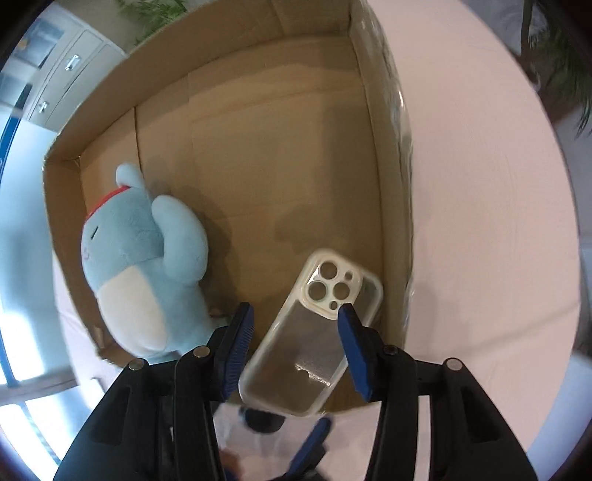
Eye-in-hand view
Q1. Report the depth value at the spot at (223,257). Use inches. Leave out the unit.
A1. 8.6

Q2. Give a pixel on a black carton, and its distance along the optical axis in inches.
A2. no black carton in view

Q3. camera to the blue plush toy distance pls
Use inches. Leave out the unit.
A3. 6.0

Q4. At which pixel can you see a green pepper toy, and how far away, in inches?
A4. not found

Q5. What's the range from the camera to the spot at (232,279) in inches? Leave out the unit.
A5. 8.8

